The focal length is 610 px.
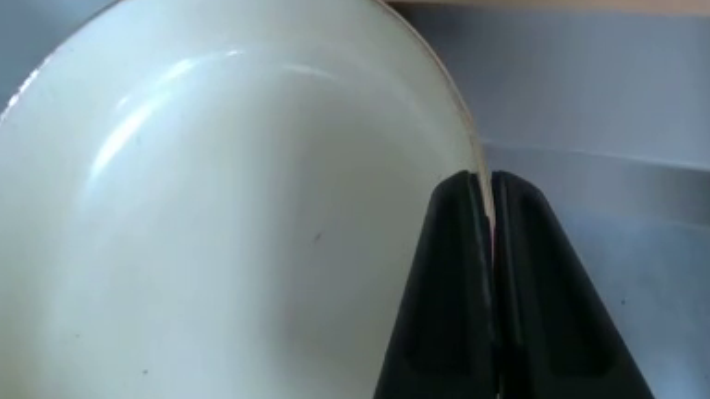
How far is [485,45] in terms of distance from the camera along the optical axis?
1.985 feet

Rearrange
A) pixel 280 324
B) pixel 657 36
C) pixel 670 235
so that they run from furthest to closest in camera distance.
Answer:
pixel 670 235 → pixel 657 36 → pixel 280 324

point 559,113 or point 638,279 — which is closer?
point 559,113

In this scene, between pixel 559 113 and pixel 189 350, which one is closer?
pixel 189 350

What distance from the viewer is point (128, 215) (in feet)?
0.643

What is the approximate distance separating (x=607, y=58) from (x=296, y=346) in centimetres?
48.6

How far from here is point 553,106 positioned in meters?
0.560

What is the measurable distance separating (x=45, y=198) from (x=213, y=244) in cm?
5.3

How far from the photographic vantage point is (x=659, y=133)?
50.9 centimetres

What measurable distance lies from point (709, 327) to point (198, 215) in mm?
799

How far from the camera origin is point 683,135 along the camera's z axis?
19.64 inches

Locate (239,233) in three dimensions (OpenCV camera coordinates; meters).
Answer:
(-0.033, 0.010, 0.183)

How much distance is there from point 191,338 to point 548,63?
19.16 inches

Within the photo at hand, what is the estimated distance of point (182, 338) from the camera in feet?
0.601

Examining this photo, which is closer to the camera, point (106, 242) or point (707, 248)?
point (106, 242)

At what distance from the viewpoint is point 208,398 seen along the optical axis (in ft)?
0.580

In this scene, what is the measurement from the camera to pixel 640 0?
0.194 m

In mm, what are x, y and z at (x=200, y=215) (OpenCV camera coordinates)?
(-45, 5, 188)

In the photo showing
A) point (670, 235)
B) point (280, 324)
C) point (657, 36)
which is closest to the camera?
point (280, 324)

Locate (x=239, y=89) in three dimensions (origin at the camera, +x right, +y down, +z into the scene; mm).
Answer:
(-33, -33, 187)

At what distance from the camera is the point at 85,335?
0.623 feet

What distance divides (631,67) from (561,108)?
0.243 ft

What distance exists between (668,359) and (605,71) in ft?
1.526
